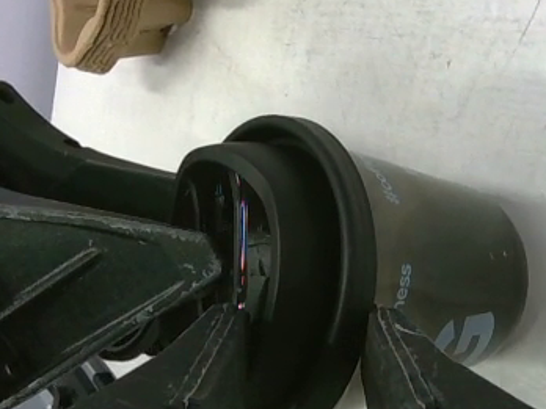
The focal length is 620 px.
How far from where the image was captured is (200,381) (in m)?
0.095

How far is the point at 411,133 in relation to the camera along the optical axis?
253 mm

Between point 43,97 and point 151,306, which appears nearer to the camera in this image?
point 151,306

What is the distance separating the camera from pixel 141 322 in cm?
17.7

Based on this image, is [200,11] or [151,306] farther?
[200,11]

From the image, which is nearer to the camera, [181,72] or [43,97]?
[181,72]

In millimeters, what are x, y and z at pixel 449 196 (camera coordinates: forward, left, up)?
(187, -54, 2)

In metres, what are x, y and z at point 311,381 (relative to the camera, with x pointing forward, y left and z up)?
(0.142, -0.009, -0.041)

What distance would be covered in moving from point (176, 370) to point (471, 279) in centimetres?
10.4

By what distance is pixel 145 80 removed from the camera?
1.550ft

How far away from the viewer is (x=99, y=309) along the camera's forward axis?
181 millimetres

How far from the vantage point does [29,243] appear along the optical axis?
18.0cm

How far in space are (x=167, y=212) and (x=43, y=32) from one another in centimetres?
54.0

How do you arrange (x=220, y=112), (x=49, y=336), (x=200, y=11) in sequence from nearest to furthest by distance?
1. (x=49, y=336)
2. (x=220, y=112)
3. (x=200, y=11)

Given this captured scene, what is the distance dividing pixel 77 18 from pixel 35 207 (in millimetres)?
300

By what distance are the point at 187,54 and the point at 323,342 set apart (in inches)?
12.40

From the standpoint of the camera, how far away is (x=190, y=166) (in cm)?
17.4

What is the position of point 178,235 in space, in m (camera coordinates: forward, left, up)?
(0.173, 0.026, -0.009)

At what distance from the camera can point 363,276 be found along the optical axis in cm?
14.1

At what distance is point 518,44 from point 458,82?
1.07 inches

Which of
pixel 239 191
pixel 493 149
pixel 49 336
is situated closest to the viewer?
pixel 239 191

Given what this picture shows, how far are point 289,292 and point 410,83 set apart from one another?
14.5 centimetres

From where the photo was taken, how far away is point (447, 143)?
0.237 meters
